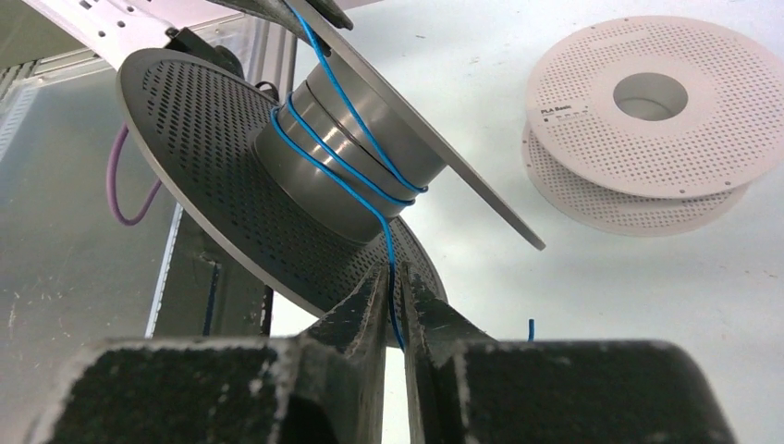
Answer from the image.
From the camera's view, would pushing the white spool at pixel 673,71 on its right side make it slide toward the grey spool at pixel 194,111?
Yes.
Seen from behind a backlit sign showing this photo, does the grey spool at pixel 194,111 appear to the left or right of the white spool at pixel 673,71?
Right.
